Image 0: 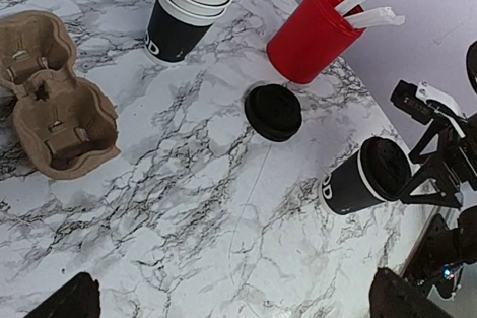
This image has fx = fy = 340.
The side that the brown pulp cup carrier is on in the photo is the left.
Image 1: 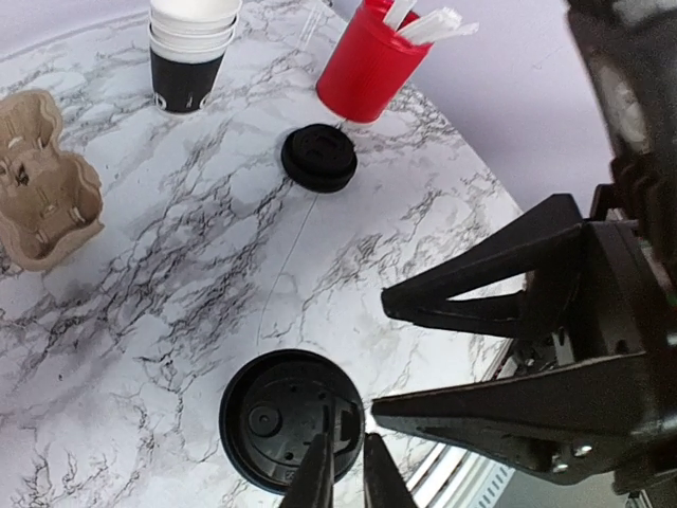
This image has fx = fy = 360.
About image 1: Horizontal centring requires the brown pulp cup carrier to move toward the right.
